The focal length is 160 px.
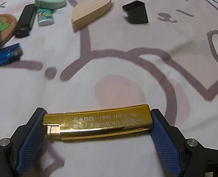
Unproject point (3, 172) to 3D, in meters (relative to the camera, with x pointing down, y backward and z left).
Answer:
(0.040, -0.050, 0.046)

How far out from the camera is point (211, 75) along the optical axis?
14.5cm

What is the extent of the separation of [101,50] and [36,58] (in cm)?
6.8

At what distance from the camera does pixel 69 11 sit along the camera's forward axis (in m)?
0.198

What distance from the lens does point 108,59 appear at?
0.489 feet

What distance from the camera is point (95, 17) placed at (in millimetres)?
188

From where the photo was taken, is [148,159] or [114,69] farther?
[114,69]

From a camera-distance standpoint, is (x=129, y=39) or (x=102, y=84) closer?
(x=102, y=84)

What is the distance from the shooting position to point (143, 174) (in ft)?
0.302

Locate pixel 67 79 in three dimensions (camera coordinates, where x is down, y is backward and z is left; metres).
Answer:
(-0.008, -0.132, 0.036)

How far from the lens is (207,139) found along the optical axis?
4.16 inches

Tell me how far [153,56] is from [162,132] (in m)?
0.090

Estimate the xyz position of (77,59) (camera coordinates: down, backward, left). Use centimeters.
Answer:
(-2.8, -14.6, 3.1)

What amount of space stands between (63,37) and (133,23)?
0.094m

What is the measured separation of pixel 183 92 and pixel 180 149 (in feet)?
0.235

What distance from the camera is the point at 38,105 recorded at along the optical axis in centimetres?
11.5

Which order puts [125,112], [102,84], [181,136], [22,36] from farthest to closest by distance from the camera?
[22,36]
[102,84]
[125,112]
[181,136]

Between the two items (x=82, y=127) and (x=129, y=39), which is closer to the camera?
(x=82, y=127)

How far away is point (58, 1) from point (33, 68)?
124 mm

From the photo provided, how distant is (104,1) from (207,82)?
0.563ft

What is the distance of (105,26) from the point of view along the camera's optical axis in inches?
7.20

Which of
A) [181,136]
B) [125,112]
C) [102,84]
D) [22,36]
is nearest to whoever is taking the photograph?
[181,136]

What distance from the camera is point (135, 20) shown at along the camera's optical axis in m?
0.189
